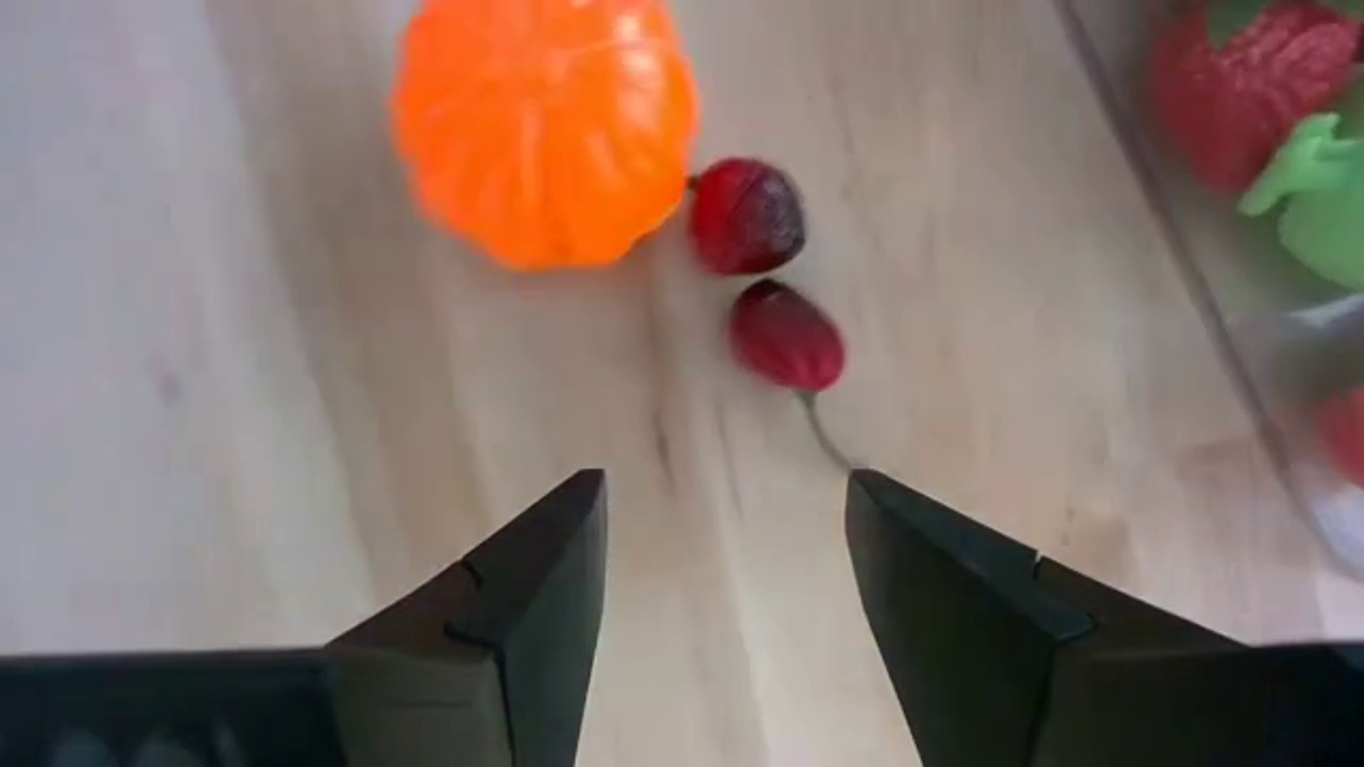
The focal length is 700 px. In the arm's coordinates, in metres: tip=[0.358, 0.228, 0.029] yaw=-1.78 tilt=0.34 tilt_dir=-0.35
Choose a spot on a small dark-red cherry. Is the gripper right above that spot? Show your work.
Small dark-red cherry: pixel (747, 205)
Going straight down, the gripper lands at: (722, 469)
Offset right in the image ≈ 0.003 m
Offset up in the image ≈ 0.050 m
Image right, in the arm's axes = (cos(yaw), sin(yaw)) = (cos(-1.78), sin(-1.78)) = (-0.208, -0.978)
Image up, in the arm's axes = (-sin(yaw), cos(yaw)) = (0.978, -0.208)
Move = offset right × image right + offset up × image up = 0.003 × (-0.208, -0.978) + 0.050 × (0.978, -0.208) = (0.048, -0.013) m
Goal = tip + move = (0.358, 0.228) + (0.048, -0.013) = (0.406, 0.215) m
Length of the move = √(0.048² + (-0.013)²) = 0.050 m
Lined up (within 0.02 m)? 0.050 ≥ 0.02, so no
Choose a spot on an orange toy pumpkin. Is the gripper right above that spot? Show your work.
Orange toy pumpkin: pixel (546, 92)
Going straight down, the gripper lands at: (722, 469)
Offset right in the image ≈ -0.030 m
Offset up in the image ≈ 0.061 m
Image right, in the arm's axes = (cos(yaw), sin(yaw)) = (cos(-1.78), sin(-1.78)) = (-0.208, -0.978)
Image up, in the arm's axes = (-sin(yaw), cos(yaw)) = (0.978, -0.208)
Move = offset right × image right + offset up × image up = -0.030 × (-0.208, -0.978) + 0.061 × (0.978, -0.208) = (0.066, 0.017) m
Goal = tip + move = (0.358, 0.228) + (0.066, 0.017) = (0.424, 0.245) m
Length of the move = √(0.066² + 0.017²) = 0.068 m
Lined up (within 0.02 m)? 0.068 ≥ 0.02, so no
